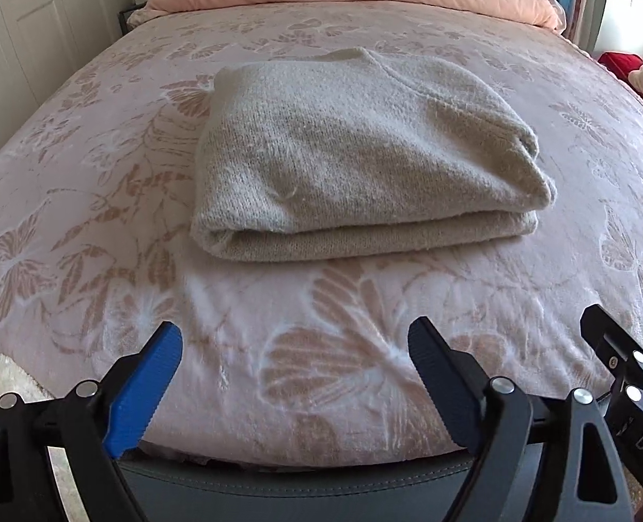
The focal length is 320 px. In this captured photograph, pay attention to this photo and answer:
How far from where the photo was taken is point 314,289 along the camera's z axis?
0.637 ft

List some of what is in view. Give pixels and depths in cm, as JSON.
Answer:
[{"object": "pink butterfly-print bedspread", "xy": [87, 218], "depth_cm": 21.8}]

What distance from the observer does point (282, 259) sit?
0.645ft

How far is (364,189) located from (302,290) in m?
0.071

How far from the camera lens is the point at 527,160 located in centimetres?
18.1

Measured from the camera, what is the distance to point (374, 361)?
17.5 cm

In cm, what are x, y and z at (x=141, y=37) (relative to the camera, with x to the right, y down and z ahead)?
(-43.9, -54.9, 54.9)

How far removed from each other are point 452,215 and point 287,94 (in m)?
0.137

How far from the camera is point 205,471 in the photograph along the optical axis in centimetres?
16.8

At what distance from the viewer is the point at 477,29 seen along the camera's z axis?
2.105 feet

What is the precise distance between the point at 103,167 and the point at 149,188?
8.0cm

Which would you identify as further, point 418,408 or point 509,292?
point 509,292

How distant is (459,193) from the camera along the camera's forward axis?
0.593 feet

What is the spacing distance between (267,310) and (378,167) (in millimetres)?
108

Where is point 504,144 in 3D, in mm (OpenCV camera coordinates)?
(134, -79, 190)

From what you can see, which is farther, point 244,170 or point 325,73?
point 325,73

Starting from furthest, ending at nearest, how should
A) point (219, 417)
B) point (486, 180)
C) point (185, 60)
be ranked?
1. point (185, 60)
2. point (486, 180)
3. point (219, 417)

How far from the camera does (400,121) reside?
0.676 feet
